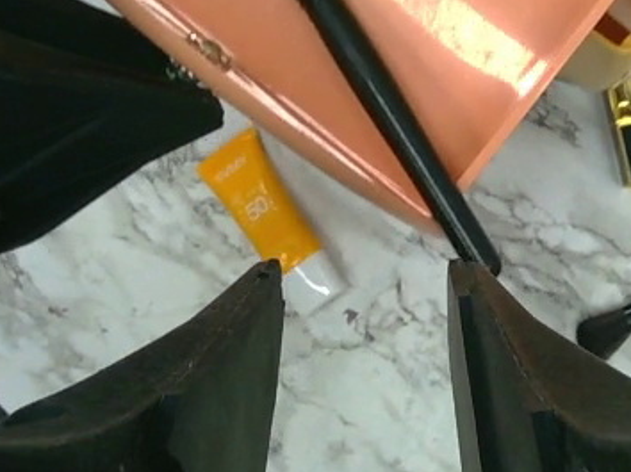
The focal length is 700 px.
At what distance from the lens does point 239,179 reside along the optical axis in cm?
43.5

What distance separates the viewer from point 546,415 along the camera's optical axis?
2.66 inches

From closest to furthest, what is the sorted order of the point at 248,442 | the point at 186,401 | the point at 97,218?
the point at 186,401 → the point at 248,442 → the point at 97,218

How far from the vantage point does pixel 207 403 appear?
3.62 inches

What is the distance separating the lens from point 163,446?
7.6 cm

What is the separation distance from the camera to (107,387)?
3.47 inches

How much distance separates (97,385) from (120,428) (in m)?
0.02

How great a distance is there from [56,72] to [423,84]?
120 millimetres

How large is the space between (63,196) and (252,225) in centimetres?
21.4

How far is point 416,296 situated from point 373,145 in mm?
193

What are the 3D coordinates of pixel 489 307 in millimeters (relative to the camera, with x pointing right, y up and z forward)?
(28, -11, 111)

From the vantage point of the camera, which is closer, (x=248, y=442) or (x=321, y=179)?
(x=248, y=442)

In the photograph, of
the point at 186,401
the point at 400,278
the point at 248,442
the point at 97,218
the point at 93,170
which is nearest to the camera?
the point at 186,401

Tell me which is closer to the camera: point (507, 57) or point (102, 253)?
point (507, 57)

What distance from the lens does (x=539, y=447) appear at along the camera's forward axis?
0.06 metres

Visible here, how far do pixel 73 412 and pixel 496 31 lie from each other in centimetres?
20.2

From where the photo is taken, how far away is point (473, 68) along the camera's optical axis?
23.9 cm

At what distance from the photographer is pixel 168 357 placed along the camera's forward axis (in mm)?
98

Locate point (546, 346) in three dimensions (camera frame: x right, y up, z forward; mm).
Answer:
(32, -15, 94)

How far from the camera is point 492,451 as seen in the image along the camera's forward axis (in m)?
0.09

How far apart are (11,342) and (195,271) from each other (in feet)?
0.46

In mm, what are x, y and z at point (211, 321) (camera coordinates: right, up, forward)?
(-16, -13, 113)
